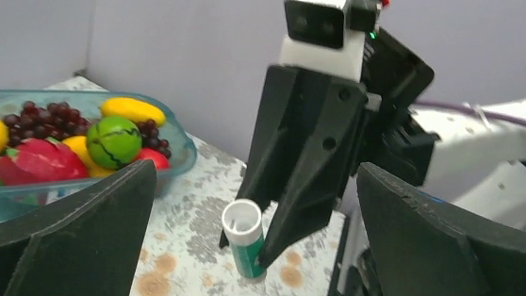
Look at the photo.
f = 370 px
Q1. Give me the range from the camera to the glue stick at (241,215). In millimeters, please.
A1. 187 millimeters

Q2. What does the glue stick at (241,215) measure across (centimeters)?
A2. 2 centimeters

